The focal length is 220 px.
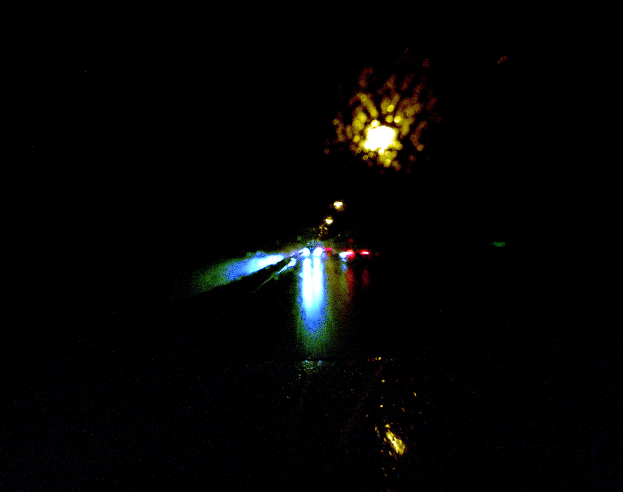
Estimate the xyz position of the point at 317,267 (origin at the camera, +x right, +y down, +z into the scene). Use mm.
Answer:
(359, 1458, 16696)

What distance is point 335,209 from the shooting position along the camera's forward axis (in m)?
20.9

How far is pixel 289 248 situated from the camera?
3187 centimetres

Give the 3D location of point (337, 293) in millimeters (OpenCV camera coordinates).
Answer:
(869, 1574, 7581)

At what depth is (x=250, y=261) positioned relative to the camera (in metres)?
11.5

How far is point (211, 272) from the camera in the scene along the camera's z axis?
7.38 m

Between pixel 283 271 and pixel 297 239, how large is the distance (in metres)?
32.8

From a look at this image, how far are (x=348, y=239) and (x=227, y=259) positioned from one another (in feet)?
119

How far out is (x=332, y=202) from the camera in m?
17.4

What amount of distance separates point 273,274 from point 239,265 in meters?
2.60

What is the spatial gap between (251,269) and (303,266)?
7.24 m

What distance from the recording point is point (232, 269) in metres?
9.06

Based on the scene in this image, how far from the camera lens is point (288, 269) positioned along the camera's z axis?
15814 mm

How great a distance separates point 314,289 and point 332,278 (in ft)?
8.72

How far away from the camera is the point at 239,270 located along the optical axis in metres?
9.97

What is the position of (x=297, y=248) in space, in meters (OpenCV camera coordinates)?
(-3.16, -0.05, 46.34)

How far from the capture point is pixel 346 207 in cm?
1974
